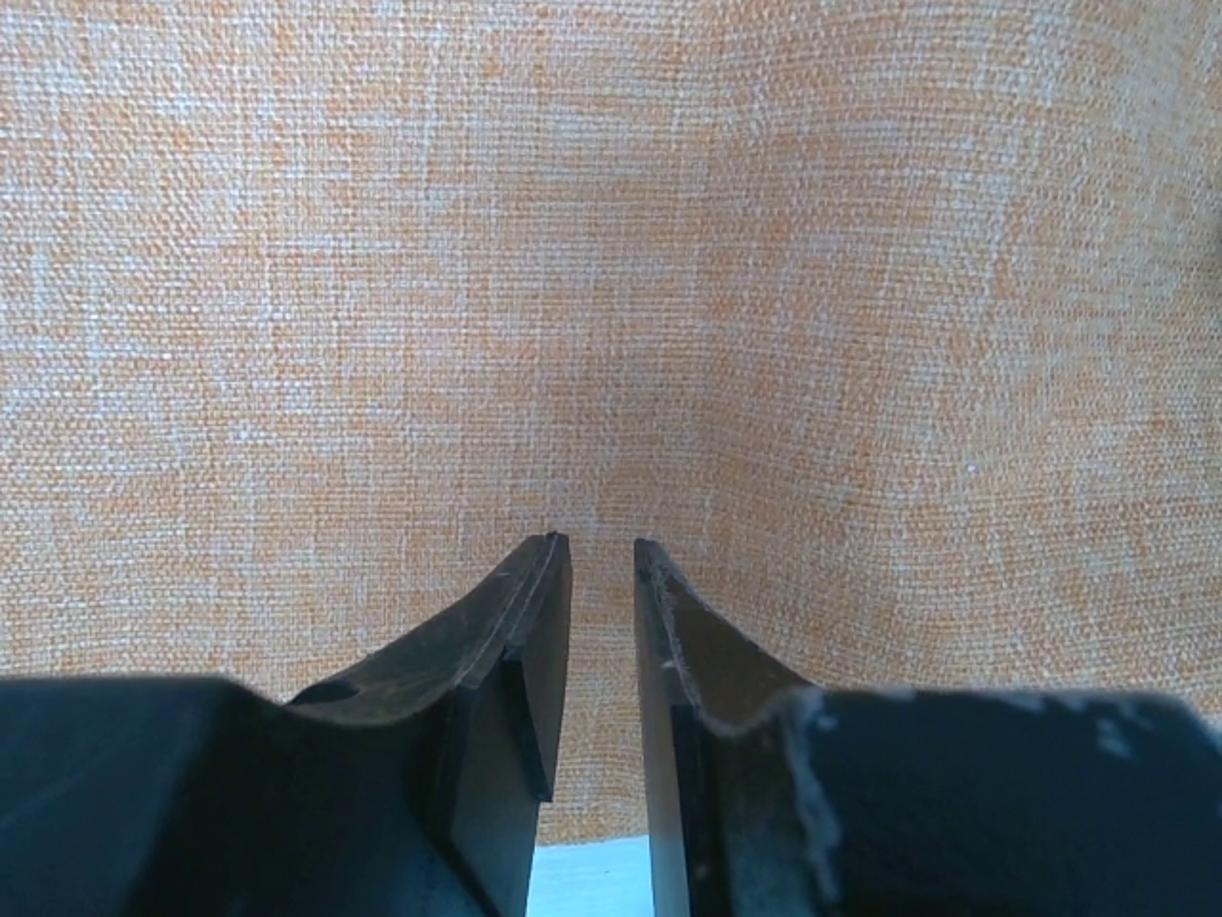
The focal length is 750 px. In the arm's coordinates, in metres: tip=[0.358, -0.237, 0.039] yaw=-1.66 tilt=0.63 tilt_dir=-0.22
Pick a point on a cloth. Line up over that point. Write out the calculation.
Cloth: at (825, 297)
Spot straight below the gripper: (594, 530)
Gap right in the image ~ 0.047 m
Gap up in the image ~ 0.048 m
Image right, in the arm's axes = (cos(yaw), sin(yaw)) = (cos(-1.66), sin(-1.66)) = (-0.089, -0.996)
Image up, in the arm's axes = (-sin(yaw), cos(yaw)) = (0.996, -0.089)
Move = gap right * image right + gap up * image up = 0.047 * (-0.089, -0.996) + 0.048 * (0.996, -0.089) = (0.044, -0.051) m
New position = tip + move = (0.358, -0.237) + (0.044, -0.051) = (0.402, -0.288) m
Length of the move = sqrt(0.044**2 + (-0.051)**2) = 0.067 m
Lined up before moving (within 0.02 m)? 0.067 >= 0.02, so no
